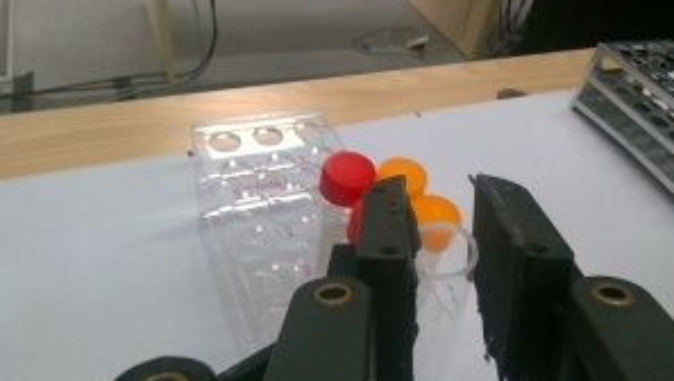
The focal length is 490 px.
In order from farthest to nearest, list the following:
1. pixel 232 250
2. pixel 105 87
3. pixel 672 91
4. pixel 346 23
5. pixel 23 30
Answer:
pixel 346 23, pixel 23 30, pixel 105 87, pixel 672 91, pixel 232 250

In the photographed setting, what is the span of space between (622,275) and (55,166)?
1.370 ft

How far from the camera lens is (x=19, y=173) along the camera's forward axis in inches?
14.58

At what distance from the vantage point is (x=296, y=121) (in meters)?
0.302

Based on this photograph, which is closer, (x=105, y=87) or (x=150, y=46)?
(x=105, y=87)

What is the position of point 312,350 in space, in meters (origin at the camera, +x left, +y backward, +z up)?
(0.003, -0.061, -0.020)

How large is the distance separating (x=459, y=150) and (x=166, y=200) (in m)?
0.233

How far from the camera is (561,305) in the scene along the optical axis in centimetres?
7.5

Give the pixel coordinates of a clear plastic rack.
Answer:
[250,212]

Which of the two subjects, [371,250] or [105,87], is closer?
[371,250]

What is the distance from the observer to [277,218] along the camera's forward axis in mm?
328

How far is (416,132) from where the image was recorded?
0.427 meters

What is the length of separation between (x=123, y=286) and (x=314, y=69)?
1.567 m

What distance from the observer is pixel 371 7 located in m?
2.238

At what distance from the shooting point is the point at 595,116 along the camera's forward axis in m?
0.461

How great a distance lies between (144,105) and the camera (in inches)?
17.41

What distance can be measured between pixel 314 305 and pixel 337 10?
2233 millimetres

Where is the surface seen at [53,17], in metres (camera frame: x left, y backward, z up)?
(0.962, -1.815, 0.591)
